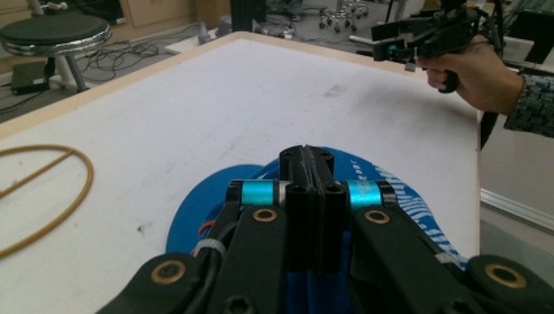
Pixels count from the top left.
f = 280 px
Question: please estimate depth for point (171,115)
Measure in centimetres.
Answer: around 39.2 cm

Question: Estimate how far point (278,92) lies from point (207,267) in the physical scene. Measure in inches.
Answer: around 16.4 in

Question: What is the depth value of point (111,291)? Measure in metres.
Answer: around 0.205 m

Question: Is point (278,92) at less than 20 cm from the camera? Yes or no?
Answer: no

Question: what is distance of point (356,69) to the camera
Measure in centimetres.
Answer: around 54.0 cm

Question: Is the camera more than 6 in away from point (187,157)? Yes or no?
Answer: yes

